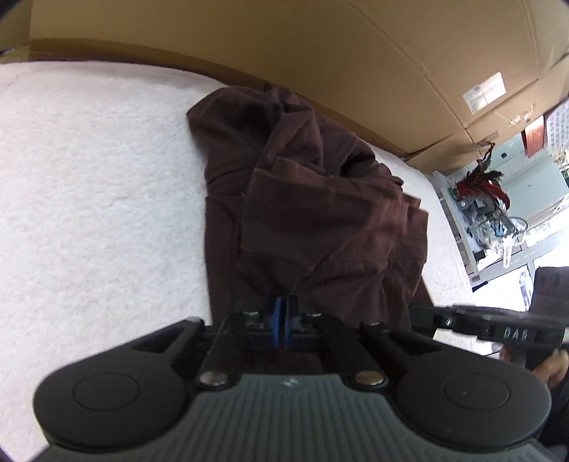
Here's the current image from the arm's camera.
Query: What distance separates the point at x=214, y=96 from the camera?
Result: 7.6 inches, roughly.
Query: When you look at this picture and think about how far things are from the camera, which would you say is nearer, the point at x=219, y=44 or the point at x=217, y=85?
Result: It's the point at x=219, y=44.
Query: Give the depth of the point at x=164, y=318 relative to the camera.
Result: Its depth is about 5.6 inches.
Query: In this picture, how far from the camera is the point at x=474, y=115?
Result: The point at x=474, y=115 sits about 14.3 inches away.
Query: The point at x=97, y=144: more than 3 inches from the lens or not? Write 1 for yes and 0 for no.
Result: 1
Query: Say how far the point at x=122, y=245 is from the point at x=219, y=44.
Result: Best guess: 8.5 inches.
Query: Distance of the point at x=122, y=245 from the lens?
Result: 5.6 inches from the camera.
